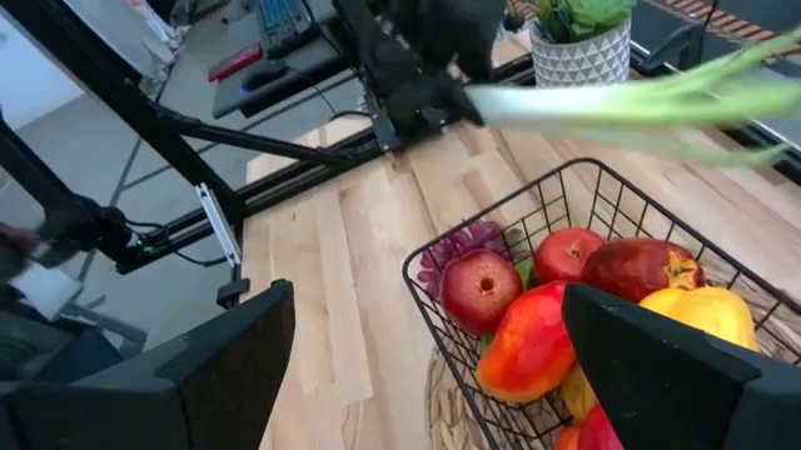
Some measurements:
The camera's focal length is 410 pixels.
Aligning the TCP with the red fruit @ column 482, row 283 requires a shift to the right.
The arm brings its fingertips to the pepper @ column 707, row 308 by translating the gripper 184 mm to the right, 80 mm down and 123 mm forward.
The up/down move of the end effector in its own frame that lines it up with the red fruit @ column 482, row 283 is 122 mm down.
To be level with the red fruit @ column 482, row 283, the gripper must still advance 233 mm.
